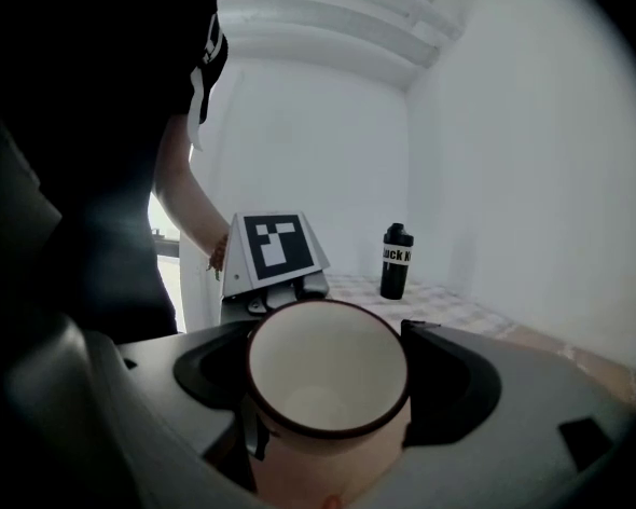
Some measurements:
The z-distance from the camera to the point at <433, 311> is 349 mm.
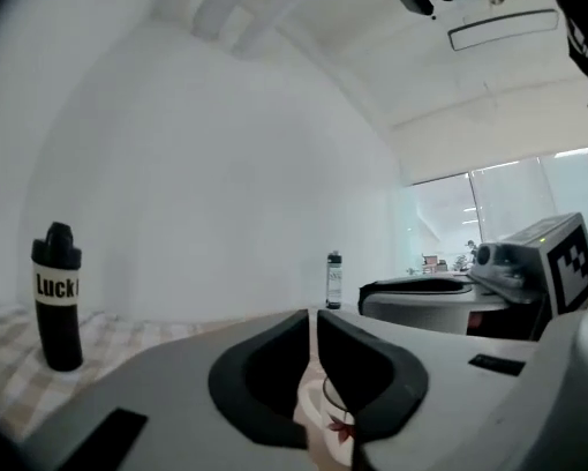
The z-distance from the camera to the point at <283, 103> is 787 mm.
